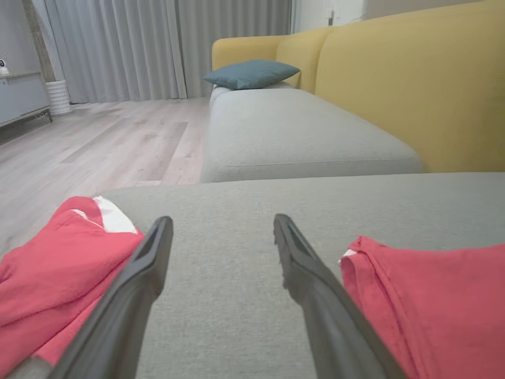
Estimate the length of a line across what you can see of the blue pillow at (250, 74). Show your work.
Real span ≈ 65.4 cm
Opposite edges: (204, 78), (300, 70)
Apparent span = √((300 - 204)² + (78 - 70)²) = 96 px
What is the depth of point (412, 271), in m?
0.20
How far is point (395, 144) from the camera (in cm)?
66.9
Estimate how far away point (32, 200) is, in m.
1.21
